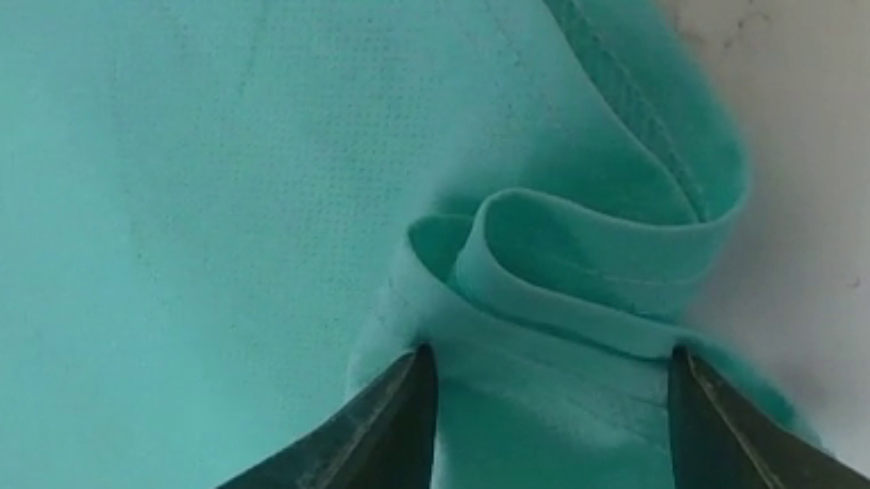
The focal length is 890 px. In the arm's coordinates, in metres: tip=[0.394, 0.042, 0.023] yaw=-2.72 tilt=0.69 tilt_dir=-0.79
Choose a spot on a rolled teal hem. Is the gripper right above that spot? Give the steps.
Rolled teal hem: pixel (589, 262)
Spot straight below the gripper: (555, 369)
Error right in the image ~ 0.005 m
Error up in the image ~ 0.019 m
Image right, in the arm's axes = (cos(yaw), sin(yaw)) = (cos(-2.72), sin(-2.72)) = (-0.912, -0.409)
Image up, in the arm's axes = (-sin(yaw), cos(yaw)) = (0.409, -0.912)
Move = error right * image right + error up * image up = 0.005 * (-0.912, -0.409) + 0.019 * (0.409, -0.912) = (0.003, -0.019) m
Goal = tip + move = (0.394, 0.042) + (0.003, -0.019) = (0.397, 0.023) m
Distance to move = sqrt(0.003**2 + (-0.019)**2) = 0.019 m
Lined up (within 0.02 m)? 0.019 < 0.02, so yes
